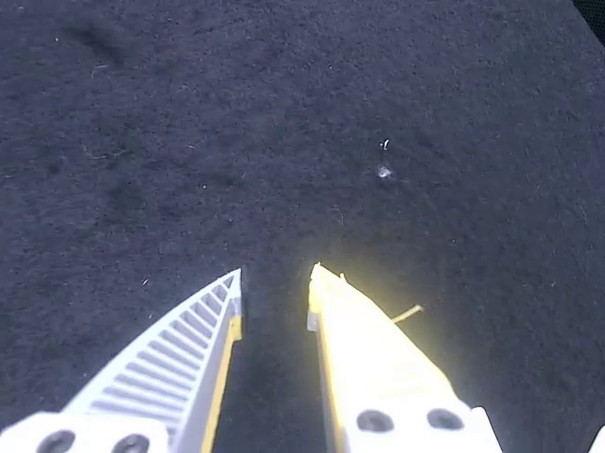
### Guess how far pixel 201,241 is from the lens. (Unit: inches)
Somewhere near 7.3 inches.

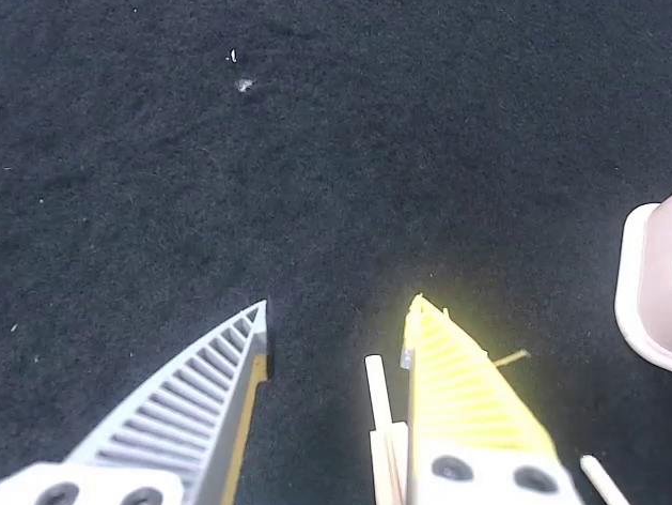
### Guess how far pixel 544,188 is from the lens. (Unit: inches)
Somewhere near 8.5 inches.

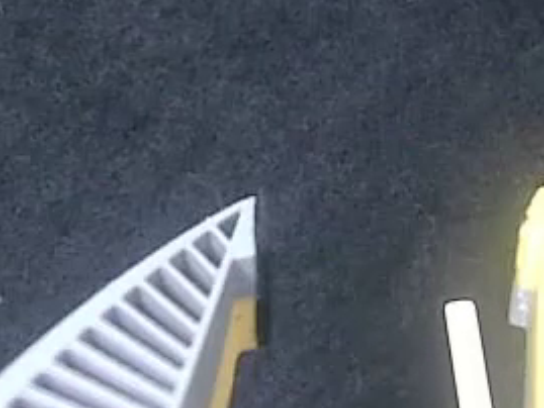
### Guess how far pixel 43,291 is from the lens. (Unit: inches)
Somewhere near 6.9 inches.

